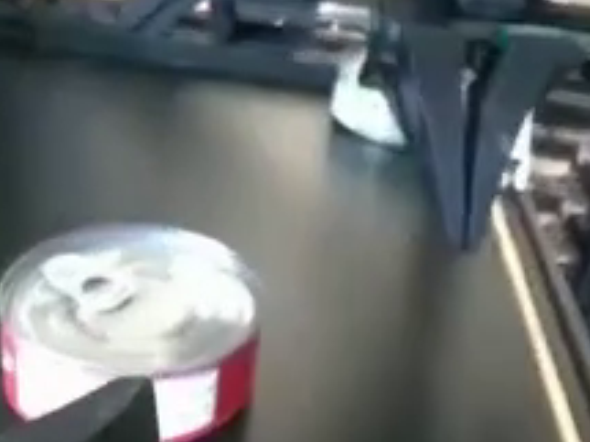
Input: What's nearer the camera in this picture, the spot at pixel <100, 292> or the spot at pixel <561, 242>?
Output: The spot at pixel <100, 292>
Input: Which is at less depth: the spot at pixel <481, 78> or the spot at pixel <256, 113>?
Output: The spot at pixel <481, 78>
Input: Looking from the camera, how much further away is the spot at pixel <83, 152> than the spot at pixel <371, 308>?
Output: 9.2cm
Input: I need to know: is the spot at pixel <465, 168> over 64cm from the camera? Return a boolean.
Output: False
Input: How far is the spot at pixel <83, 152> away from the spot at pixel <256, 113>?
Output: 11.4cm
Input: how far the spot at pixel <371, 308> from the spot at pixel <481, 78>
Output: 11.5cm
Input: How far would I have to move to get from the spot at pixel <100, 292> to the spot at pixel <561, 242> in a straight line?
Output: 44.9cm
